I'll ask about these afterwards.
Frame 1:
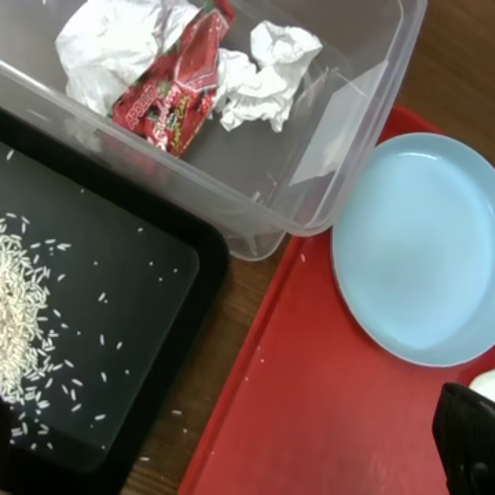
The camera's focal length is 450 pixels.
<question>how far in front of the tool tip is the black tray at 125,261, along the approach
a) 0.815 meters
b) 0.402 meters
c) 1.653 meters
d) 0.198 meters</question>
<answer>d</answer>
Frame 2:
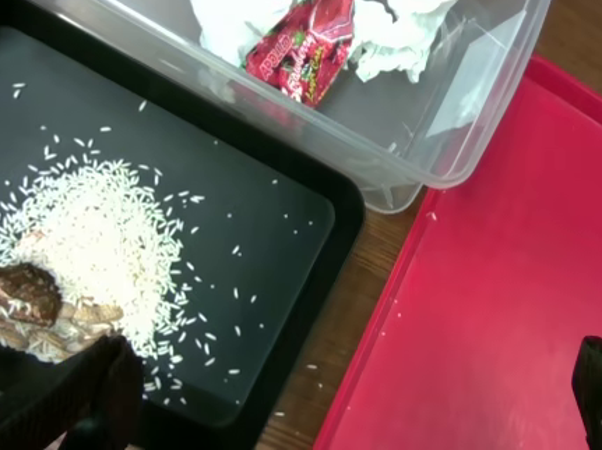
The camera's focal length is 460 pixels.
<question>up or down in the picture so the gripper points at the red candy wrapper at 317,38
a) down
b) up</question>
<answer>b</answer>
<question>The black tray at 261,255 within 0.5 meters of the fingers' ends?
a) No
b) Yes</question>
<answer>b</answer>
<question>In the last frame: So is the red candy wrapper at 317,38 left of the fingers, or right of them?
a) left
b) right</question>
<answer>a</answer>
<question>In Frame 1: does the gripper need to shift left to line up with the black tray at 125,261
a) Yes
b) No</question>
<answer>a</answer>
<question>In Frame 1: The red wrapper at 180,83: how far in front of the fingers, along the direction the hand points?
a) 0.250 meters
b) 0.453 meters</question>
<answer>a</answer>
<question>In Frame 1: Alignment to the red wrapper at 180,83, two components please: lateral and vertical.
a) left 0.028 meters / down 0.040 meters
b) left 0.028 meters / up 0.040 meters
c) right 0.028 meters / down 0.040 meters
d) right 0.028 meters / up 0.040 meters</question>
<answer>b</answer>
